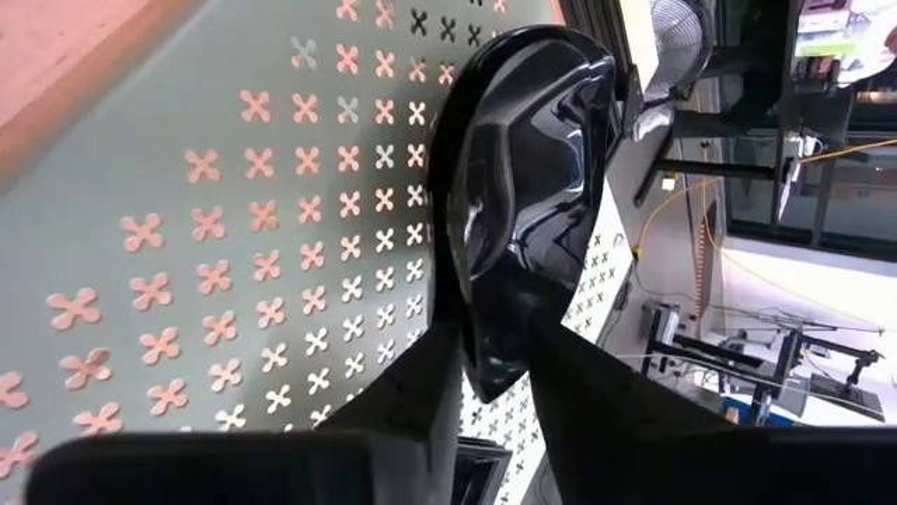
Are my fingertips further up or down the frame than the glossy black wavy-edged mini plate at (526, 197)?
down
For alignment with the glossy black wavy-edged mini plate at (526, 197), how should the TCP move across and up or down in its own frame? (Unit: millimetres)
right by 7 mm, up by 28 mm
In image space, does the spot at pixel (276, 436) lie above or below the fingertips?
below
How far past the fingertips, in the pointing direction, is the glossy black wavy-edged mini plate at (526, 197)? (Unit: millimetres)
19 mm
